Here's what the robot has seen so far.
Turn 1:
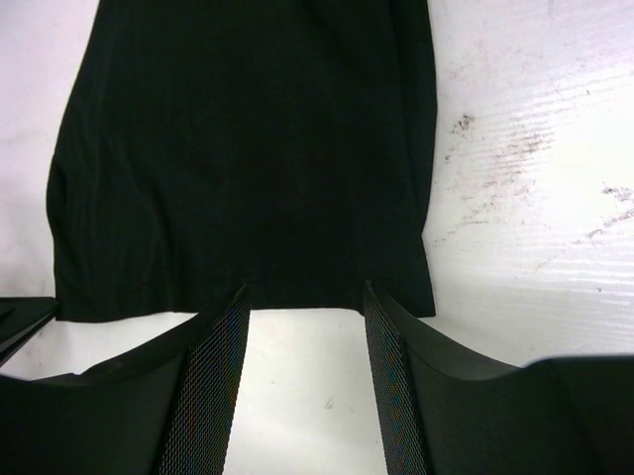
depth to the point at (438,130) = 195 millimeters
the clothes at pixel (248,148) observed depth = 255 millimeters
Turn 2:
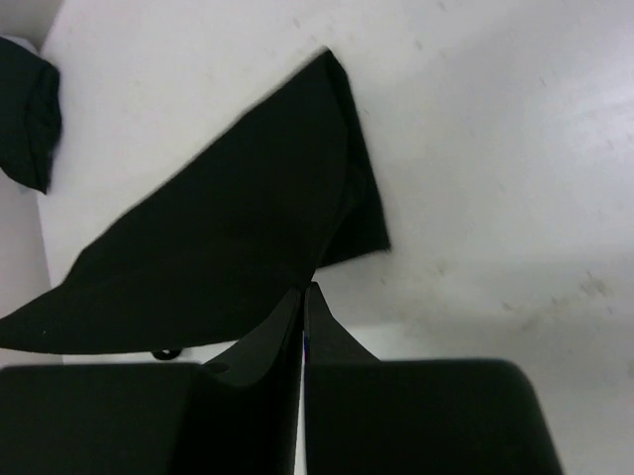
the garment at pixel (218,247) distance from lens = 311 millimeters
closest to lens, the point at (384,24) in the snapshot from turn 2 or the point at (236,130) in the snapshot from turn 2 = The point at (384,24) in the snapshot from turn 2
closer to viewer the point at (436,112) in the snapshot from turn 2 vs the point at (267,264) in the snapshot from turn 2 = The point at (436,112) in the snapshot from turn 2
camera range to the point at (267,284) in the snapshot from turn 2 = 272 millimeters
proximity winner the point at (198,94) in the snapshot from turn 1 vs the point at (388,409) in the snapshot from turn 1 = The point at (388,409) in the snapshot from turn 1
